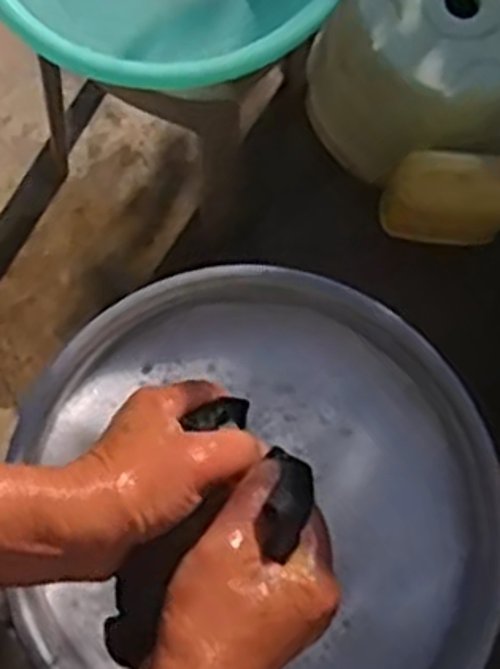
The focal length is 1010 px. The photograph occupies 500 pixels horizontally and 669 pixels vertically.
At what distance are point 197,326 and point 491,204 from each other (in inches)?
20.62

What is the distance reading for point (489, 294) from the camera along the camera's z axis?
4.351 feet

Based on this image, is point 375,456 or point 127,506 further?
point 375,456

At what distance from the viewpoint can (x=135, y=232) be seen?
4.320 ft

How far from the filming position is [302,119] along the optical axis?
1.36 metres

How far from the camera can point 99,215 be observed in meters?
1.32

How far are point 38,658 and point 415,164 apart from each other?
69.6 cm

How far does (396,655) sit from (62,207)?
0.76m

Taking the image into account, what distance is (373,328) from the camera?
815mm

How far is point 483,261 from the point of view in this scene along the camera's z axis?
134.4 cm

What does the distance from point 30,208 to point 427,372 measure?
2.245ft

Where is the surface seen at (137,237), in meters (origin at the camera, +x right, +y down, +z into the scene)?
(-0.147, -0.126, 1.313)

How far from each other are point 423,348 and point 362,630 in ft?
0.69

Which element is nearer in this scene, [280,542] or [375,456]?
[280,542]

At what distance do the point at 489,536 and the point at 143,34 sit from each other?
0.50 meters

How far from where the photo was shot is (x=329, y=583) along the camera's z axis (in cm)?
46.9

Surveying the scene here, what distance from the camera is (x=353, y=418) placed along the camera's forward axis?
817 mm

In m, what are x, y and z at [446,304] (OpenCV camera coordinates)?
(0.253, -0.042, 1.351)

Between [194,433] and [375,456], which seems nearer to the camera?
[194,433]

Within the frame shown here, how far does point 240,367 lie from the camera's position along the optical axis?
0.81m

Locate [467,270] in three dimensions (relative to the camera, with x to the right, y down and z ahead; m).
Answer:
(0.281, -0.085, 1.352)
